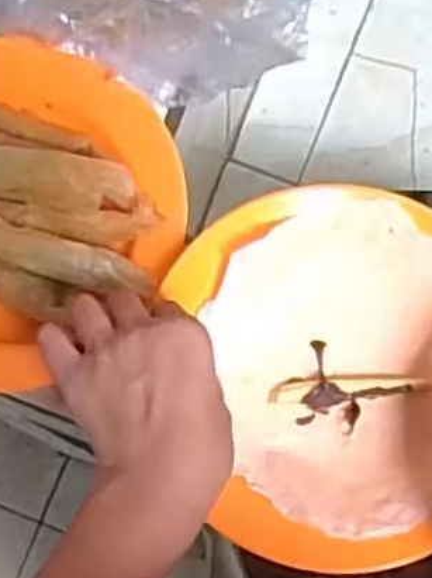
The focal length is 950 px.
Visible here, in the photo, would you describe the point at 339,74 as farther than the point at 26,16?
Yes

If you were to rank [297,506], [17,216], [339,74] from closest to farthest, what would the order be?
[297,506] < [17,216] < [339,74]

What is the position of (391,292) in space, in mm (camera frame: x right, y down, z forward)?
(102, 3, 552)

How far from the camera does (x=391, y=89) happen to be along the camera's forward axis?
3.032ft

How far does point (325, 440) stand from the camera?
534 mm

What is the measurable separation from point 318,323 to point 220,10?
185 millimetres

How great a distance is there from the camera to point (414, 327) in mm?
552

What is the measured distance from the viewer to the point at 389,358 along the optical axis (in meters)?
0.554

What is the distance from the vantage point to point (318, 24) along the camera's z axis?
940mm

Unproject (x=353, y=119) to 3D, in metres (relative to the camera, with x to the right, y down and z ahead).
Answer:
(0.129, -0.157, 0.918)

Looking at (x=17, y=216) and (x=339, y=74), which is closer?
(x=17, y=216)

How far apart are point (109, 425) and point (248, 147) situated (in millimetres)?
519

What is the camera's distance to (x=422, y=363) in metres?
0.551

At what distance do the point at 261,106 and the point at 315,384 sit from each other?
17.22 inches

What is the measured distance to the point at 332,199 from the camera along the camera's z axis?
54.7 centimetres

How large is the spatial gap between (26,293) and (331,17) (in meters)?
0.516

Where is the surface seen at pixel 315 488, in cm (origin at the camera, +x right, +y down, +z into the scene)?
(5.5, 11.0, 51.6)

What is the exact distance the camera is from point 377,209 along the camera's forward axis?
1.795 ft

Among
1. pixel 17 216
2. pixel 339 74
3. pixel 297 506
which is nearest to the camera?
pixel 297 506

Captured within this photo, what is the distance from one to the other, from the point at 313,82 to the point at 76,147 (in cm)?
39.3

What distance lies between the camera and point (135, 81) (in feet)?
1.930

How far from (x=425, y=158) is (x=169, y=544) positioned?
595 millimetres
